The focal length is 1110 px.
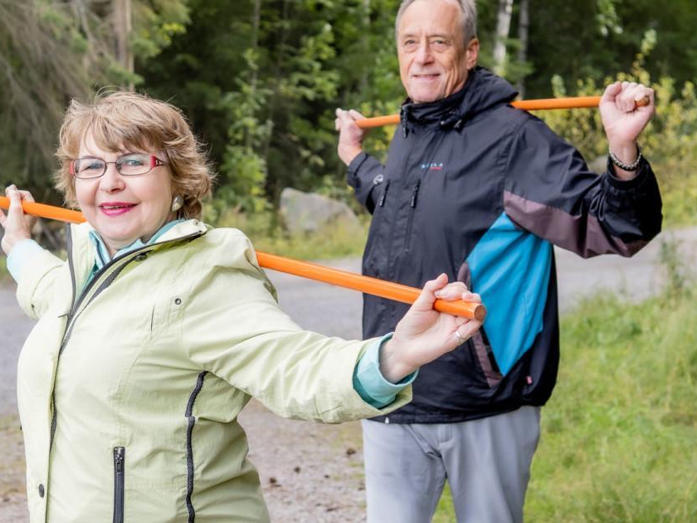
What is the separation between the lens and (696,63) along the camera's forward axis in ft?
90.4

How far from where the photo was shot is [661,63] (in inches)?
1053

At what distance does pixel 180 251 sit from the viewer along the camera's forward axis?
2036 millimetres

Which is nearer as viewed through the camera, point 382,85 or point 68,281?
point 68,281

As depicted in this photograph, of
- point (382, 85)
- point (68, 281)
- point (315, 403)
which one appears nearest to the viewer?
point (315, 403)

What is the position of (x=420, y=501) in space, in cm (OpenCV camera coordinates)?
(19, 63, 290)

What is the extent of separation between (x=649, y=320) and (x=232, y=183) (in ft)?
31.3

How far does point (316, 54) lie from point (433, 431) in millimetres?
15473

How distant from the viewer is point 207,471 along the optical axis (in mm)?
2011

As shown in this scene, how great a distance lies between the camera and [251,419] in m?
6.39

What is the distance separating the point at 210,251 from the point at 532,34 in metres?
24.5

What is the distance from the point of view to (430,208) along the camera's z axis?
282 centimetres

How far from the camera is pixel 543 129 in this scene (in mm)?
2783

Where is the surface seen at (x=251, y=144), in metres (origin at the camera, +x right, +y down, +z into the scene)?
(-1.52, -1.83, 17.31)

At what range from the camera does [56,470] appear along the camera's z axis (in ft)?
6.67

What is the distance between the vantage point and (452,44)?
290cm

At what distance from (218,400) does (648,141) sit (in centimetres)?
1618

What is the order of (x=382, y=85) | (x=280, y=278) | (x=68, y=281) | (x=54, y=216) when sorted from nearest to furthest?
(x=68, y=281) → (x=54, y=216) → (x=280, y=278) → (x=382, y=85)

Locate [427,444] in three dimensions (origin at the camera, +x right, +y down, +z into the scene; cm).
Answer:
(20, 47, 286)

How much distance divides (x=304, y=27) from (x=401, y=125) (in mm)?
15828

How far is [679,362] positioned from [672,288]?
6.23ft

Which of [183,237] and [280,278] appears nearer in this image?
[183,237]

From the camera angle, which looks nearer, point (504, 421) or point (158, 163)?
point (158, 163)
